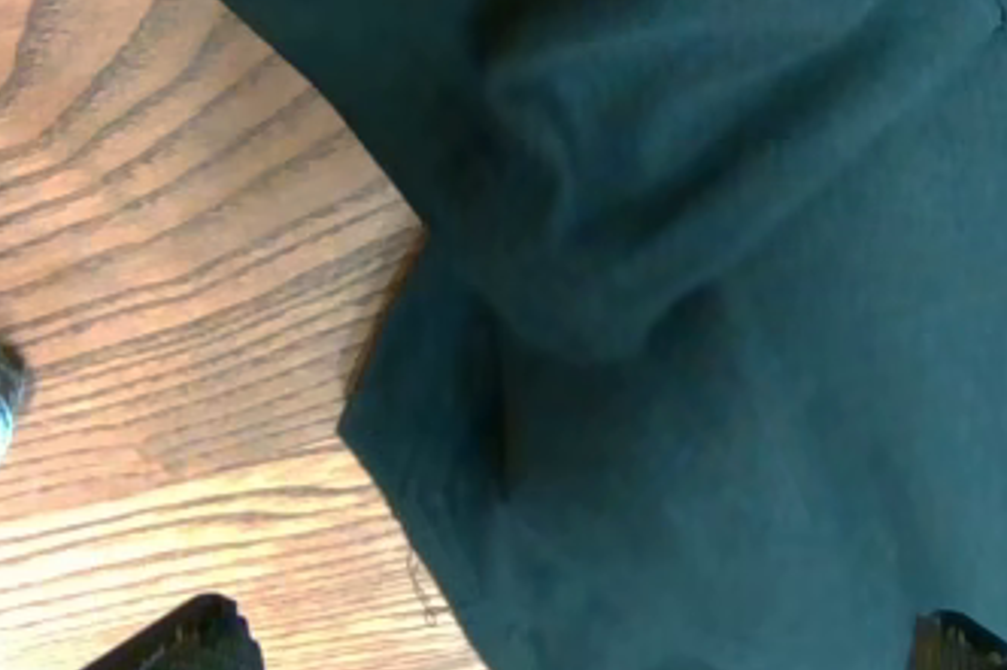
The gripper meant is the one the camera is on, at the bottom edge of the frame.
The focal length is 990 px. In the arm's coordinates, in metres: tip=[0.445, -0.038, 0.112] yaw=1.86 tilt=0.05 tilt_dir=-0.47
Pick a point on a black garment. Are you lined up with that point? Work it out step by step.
Black garment: at (935, 95)
Spot straight below the gripper: (597, 200)
Gap right in the picture ≈ 0.064 m
Gap up in the picture ≈ 0.022 m
Picture right, in the arm's axes = (cos(yaw), sin(yaw)) = (cos(1.86), sin(1.86)) = (-0.285, 0.958)
Picture up, in the arm's axes = (-sin(yaw), cos(yaw)) = (-0.958, -0.285)
Move = gap right * picture right + gap up * picture up = 0.064 * (-0.285, 0.958) + 0.022 * (-0.958, -0.285) = (-0.039, 0.055) m
Goal = tip + move = (0.445, -0.038) + (-0.039, 0.055) = (0.406, 0.017) m
Distance to move = sqrt((-0.039)^2 + 0.055^2) = 0.067 m
Lined up (within 0.02 m)? 0.067 >= 0.02, so no
